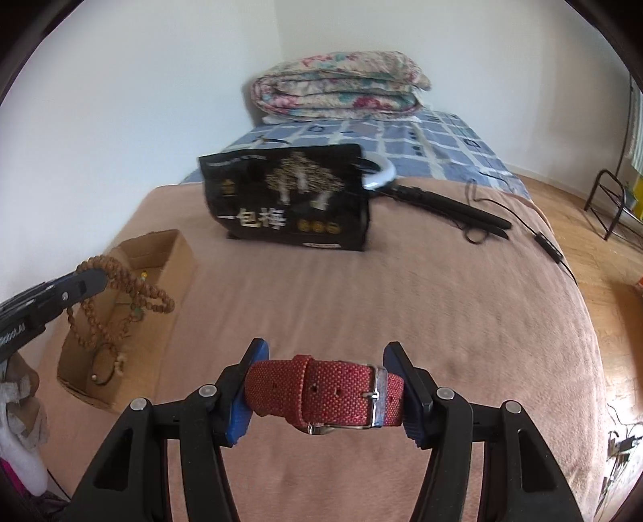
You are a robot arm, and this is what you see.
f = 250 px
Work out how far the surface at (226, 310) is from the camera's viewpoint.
11.3in
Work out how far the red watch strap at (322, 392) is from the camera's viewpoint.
2.6in
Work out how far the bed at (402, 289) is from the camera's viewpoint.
11.2in
